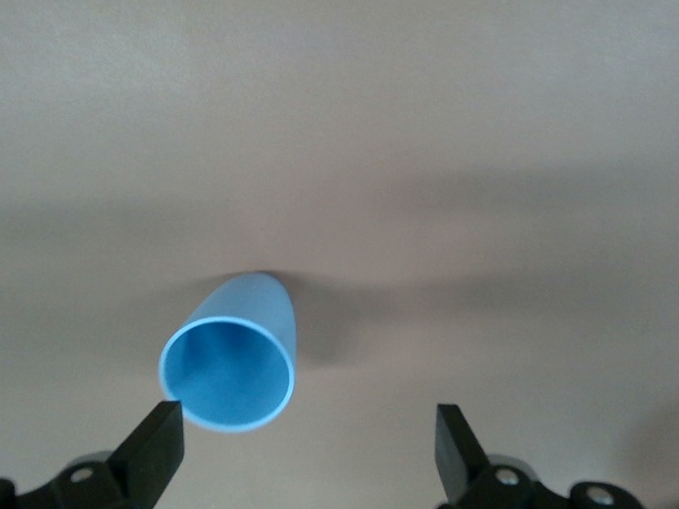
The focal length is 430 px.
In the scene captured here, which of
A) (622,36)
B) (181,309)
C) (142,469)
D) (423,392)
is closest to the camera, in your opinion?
(142,469)

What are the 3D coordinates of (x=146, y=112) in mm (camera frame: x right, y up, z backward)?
(-136, 100, -302)

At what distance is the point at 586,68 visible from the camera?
291mm

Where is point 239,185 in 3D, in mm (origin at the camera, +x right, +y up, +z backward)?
(-74, 51, -317)

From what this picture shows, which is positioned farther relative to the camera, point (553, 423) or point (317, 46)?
point (553, 423)

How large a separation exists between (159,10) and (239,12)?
0.172ft

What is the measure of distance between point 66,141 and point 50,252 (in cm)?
8.9

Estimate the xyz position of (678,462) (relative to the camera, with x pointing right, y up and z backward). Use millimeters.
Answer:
(318, -196, -398)

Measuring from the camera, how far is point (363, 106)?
299mm

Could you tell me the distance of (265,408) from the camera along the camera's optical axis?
266 millimetres

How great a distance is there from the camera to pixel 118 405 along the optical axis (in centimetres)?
38.0

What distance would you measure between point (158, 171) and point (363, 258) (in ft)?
0.543

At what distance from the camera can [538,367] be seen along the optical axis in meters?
0.365

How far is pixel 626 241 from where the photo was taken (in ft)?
1.081

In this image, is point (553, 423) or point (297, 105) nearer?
point (297, 105)

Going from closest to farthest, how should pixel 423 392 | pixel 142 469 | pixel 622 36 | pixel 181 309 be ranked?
pixel 142 469 < pixel 622 36 < pixel 181 309 < pixel 423 392

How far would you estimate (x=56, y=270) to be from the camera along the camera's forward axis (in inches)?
13.36

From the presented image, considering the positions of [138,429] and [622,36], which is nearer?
[138,429]

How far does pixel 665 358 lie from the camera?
0.363m

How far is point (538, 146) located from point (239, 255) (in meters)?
0.236

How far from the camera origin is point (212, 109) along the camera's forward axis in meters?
0.301

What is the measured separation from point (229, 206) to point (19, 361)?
0.235m

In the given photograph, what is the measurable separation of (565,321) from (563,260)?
0.179ft
